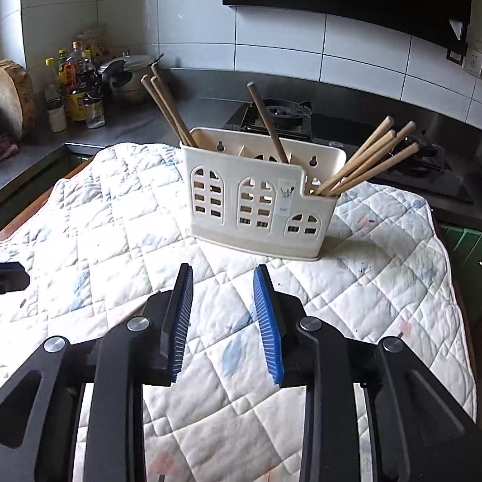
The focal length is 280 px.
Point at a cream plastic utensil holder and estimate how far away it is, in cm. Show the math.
Pixel: (247, 202)
Opposite edges: (187, 182), (334, 206)
Apparent size = sqrt((334 - 187)**2 + (206 - 182)**2) = 149 px
Real size ~ 18.1 cm
Distance = focal length * real size / apparent size = 280 * 18.1 / 149 = 34.0 cm
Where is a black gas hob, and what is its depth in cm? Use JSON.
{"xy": [425, 172], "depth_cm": 62.1}
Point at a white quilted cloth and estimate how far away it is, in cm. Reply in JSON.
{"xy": [109, 239], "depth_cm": 38.7}
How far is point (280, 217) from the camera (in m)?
0.328
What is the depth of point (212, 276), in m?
0.340
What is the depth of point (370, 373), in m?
0.061
